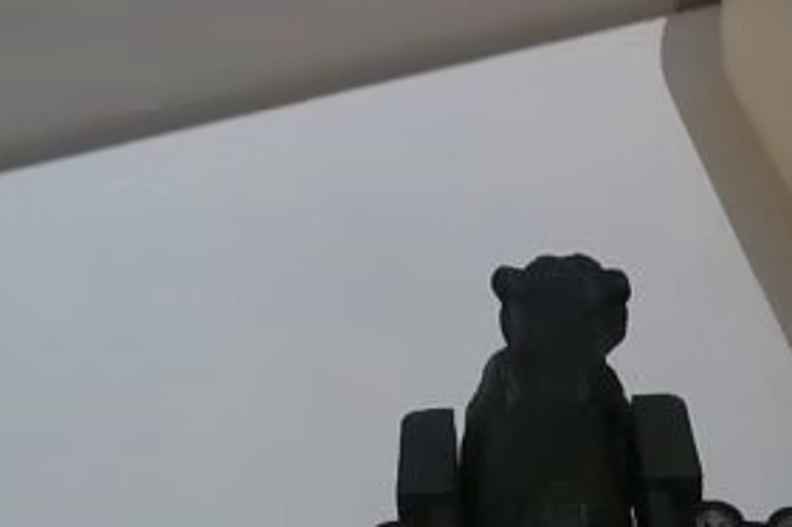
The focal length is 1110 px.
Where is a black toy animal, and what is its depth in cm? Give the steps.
Location: (548, 424)
Endpoints: (460, 475), (634, 459)
Size in the image = √((634 − 460)² + (475 − 459)²) = 175 px
Actual size ≈ 2.6 cm
Depth = focal length × actual size / size in the image = 1110 × 2.6 / 175 = 16.5 cm
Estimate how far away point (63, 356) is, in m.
0.275
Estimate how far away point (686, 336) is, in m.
0.266
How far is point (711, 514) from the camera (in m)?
0.155
